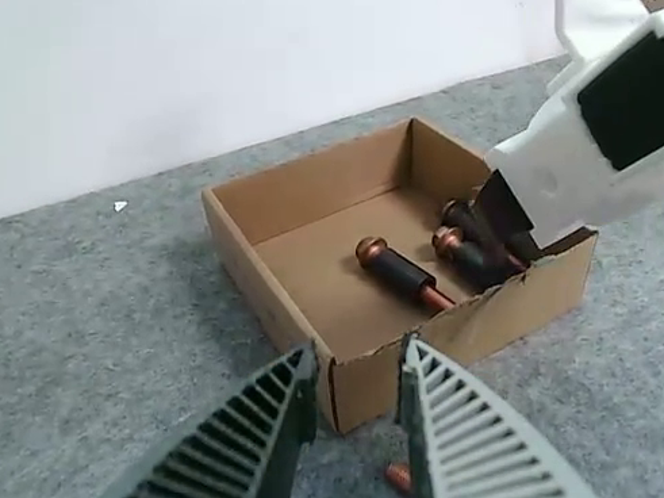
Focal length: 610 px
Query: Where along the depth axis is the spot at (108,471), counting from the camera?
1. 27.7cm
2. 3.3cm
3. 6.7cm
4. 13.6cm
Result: 1. 27.7cm
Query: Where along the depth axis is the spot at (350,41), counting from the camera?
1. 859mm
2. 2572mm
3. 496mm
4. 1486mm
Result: 3. 496mm
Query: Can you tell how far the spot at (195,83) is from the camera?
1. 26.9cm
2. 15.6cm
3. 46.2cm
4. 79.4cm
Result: 3. 46.2cm
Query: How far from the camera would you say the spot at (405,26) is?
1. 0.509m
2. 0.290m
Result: 1. 0.509m
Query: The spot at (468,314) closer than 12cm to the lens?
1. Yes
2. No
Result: 2. No
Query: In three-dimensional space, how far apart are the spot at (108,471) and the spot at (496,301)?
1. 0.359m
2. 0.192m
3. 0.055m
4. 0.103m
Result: 2. 0.192m
